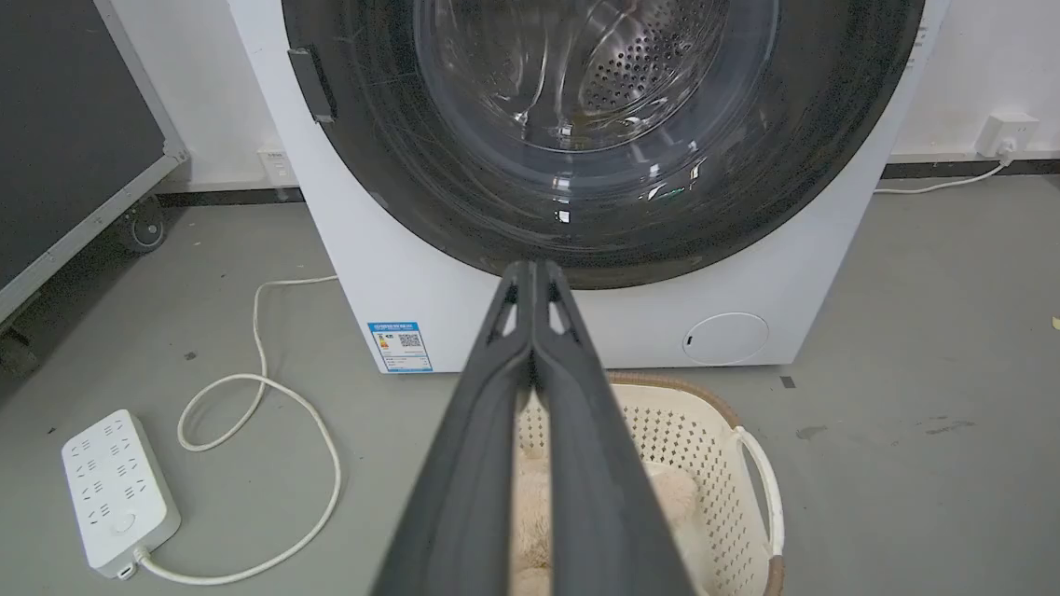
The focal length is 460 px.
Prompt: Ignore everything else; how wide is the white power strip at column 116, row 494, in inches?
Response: 4.3 in

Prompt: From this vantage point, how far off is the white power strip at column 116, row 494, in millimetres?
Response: 552 mm

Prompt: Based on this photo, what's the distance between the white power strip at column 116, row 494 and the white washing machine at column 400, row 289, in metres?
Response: 0.454 m

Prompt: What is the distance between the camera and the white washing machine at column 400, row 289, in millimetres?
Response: 562 mm

